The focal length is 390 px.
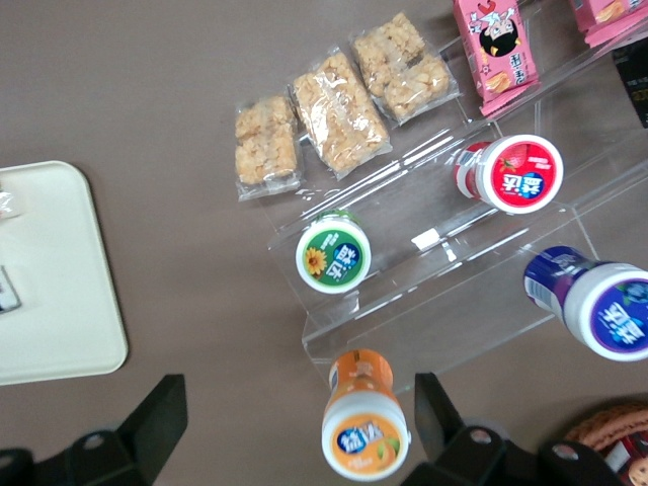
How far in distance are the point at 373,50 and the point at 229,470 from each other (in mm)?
545

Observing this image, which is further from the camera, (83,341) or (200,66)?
(83,341)

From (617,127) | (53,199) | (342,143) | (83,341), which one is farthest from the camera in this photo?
(83,341)

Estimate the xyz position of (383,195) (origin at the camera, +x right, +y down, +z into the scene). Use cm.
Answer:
(6.2, -5.4, 44.1)

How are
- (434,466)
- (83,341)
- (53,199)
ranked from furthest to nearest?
(83,341) > (53,199) > (434,466)

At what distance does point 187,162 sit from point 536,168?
1.174 ft

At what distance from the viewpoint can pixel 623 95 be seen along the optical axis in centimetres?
41.1

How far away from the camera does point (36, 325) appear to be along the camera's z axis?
49.4 cm

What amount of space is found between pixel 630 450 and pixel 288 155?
475mm

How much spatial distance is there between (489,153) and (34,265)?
528 millimetres

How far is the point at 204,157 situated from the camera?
1.466 ft

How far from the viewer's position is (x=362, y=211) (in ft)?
1.46

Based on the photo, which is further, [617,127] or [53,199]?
[53,199]

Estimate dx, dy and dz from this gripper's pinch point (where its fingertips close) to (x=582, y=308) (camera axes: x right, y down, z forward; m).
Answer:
(0.156, -0.016, 0.068)

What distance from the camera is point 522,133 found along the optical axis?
1.390ft

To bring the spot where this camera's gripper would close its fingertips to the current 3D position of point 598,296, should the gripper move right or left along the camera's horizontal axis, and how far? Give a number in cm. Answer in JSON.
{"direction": "right", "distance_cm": 16.3}

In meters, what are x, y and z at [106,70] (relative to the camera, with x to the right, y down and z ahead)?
(-0.250, -0.195, 0.435)

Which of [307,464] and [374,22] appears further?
[307,464]

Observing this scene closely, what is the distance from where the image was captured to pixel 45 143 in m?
0.45

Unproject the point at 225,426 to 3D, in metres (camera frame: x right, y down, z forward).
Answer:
(-0.135, 0.240, 0.508)

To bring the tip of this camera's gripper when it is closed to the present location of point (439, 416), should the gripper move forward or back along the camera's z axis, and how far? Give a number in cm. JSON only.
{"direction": "back", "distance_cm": 4.8}

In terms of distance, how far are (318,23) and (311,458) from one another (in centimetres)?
52.7

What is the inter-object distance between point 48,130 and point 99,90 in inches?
3.13

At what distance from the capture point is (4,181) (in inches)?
18.14

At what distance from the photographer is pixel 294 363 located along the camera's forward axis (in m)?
0.49

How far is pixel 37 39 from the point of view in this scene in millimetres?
433

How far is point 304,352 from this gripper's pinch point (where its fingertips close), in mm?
342
